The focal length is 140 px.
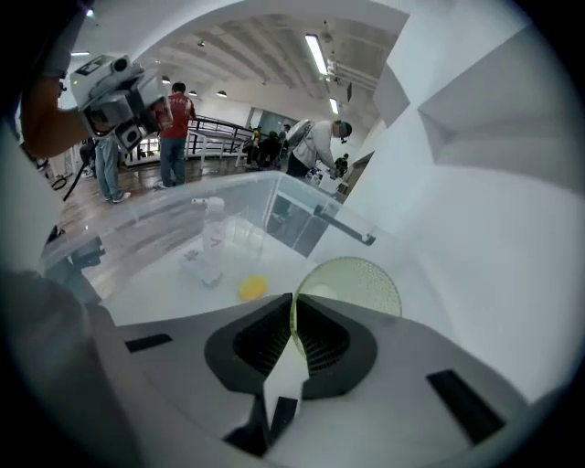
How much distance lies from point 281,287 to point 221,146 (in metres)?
4.345

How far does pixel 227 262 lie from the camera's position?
0.390 metres

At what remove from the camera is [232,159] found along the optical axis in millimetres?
3739

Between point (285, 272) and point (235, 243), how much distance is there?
198mm

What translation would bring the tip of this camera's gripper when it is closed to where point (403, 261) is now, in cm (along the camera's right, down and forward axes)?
(28.9, 2.4, 19.5)

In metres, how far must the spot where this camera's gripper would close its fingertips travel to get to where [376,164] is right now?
0.863

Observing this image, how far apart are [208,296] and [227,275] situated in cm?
7.9

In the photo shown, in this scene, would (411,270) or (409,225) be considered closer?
(411,270)

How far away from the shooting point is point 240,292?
0.337m

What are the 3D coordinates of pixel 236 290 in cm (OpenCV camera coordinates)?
(-15.9, 15.8, 34.2)

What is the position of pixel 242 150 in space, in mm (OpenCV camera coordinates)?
(-1449, -2270, 3378)

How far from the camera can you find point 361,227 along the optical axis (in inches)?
12.84

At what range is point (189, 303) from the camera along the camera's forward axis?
260 millimetres

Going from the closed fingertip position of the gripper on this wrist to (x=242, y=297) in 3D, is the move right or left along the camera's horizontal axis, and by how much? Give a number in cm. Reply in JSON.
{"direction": "left", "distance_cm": 13.0}

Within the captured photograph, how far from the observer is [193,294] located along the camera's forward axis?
0.916 feet

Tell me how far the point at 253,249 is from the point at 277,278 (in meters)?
0.129

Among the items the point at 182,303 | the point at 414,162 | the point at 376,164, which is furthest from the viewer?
the point at 376,164

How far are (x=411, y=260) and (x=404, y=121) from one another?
588 mm

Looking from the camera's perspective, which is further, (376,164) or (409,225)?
(376,164)

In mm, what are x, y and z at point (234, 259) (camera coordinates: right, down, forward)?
(-191, 85, 411)

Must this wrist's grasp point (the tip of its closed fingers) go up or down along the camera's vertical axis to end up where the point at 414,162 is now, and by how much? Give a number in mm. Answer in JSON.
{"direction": "up", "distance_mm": 316}

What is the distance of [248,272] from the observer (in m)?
0.399

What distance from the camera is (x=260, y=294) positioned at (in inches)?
13.79

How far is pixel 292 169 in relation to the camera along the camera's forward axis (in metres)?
1.714

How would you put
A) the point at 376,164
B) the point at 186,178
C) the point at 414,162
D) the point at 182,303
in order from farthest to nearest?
the point at 186,178
the point at 376,164
the point at 414,162
the point at 182,303

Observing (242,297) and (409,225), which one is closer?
(242,297)

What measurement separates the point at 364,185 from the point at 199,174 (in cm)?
288.1
